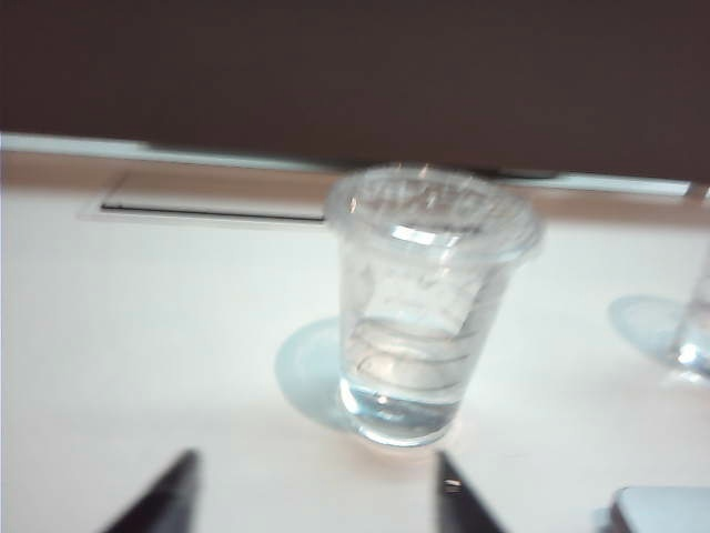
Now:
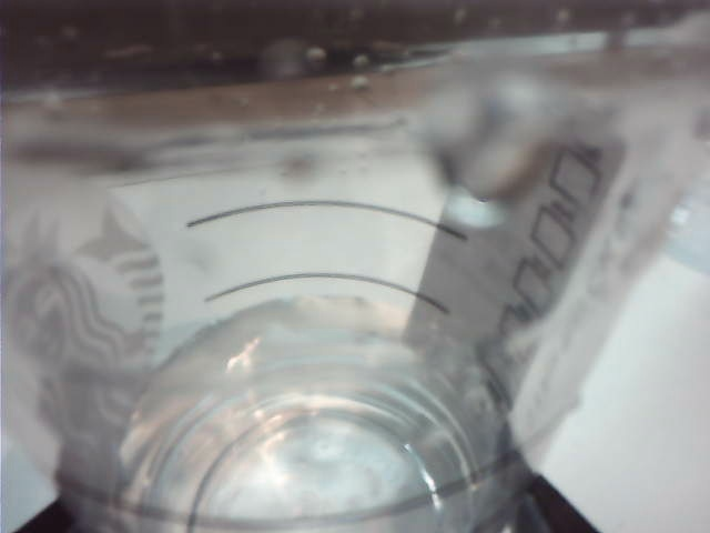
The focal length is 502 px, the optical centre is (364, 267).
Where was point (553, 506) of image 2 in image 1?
on the gripper
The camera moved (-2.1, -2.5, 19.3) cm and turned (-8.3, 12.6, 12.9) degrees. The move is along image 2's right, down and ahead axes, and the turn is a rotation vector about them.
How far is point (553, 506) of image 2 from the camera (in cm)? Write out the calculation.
Match in image 1: it moves with the camera, so can't triangulate
Depth by eye ≈ 7.9 cm
